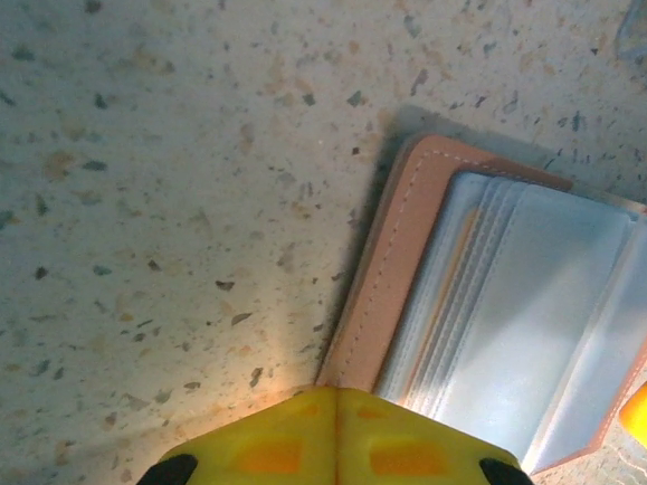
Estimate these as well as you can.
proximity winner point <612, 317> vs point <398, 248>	Point <398, 248>.
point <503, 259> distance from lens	9.0 cm.
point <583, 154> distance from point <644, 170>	4.0 cm.
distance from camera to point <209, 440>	6.7 cm.
